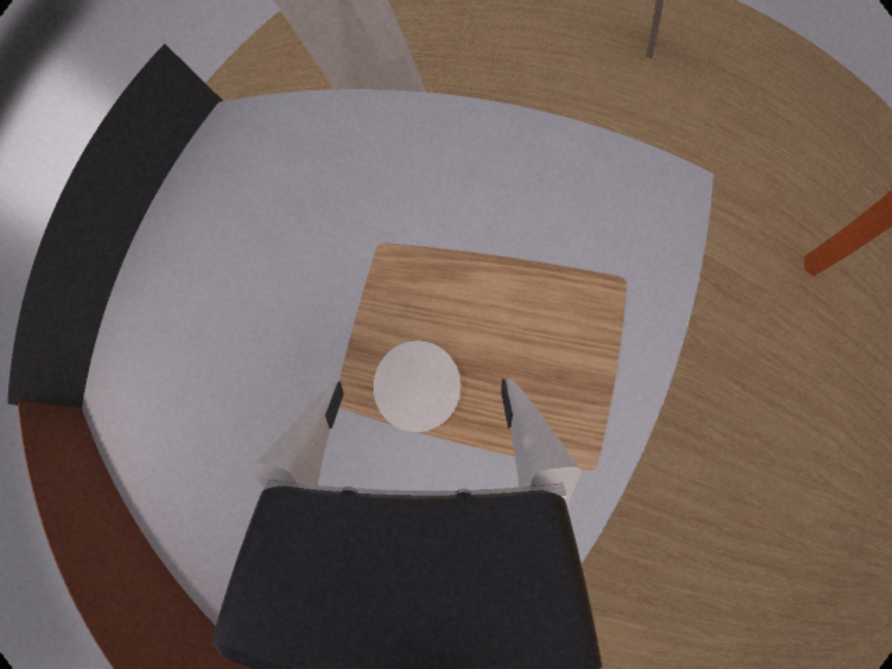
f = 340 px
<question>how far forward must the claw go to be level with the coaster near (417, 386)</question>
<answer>15.7 cm</answer>
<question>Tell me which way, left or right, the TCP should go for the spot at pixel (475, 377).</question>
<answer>right</answer>
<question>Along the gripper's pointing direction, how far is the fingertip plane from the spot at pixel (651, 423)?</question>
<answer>8.7 cm</answer>
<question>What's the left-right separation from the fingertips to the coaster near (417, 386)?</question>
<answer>1.8 cm left</answer>
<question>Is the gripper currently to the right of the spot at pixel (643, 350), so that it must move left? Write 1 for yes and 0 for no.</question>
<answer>0</answer>
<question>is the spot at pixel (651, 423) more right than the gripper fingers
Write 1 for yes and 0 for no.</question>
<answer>1</answer>
